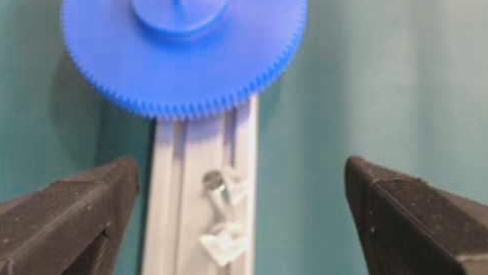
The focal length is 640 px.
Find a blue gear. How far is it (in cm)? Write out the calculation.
Pixel: (167, 57)
Edges: (62, 15), (305, 15)
Span in the image = 305 − 62 = 243 px
Real span ≈ 15.4 cm
Depth = focal length × real span ÷ span in the image = 640 × 15.4 ÷ 243 = 40.6 cm
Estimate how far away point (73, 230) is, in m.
0.122
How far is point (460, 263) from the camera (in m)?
0.093
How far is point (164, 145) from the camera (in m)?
0.392
